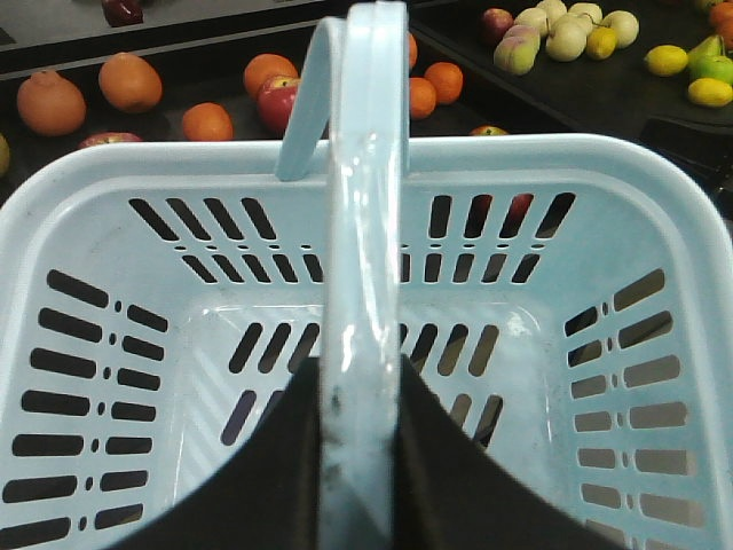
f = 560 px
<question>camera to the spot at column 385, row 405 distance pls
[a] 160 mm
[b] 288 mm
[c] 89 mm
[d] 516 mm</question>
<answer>c</answer>
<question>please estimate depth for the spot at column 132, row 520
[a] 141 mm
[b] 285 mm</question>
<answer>b</answer>
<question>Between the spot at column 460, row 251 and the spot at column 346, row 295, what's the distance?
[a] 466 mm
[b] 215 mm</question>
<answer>b</answer>
